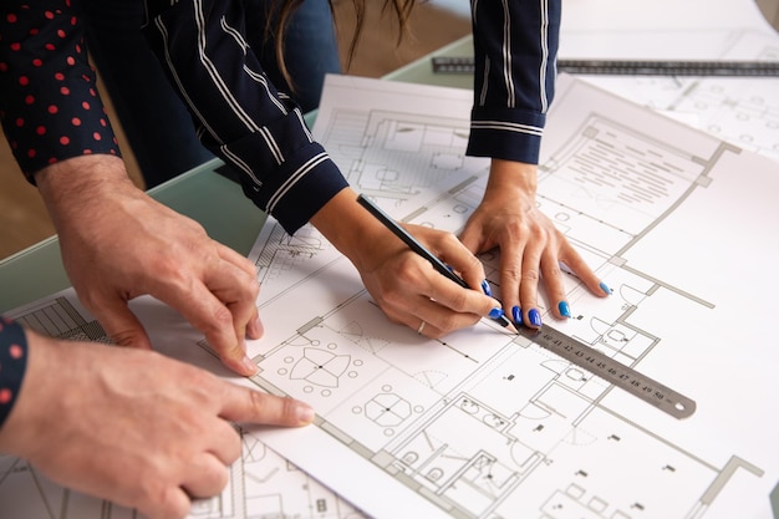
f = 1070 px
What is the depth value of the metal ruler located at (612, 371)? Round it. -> approx. 32 in
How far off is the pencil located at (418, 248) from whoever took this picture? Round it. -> approx. 33 in
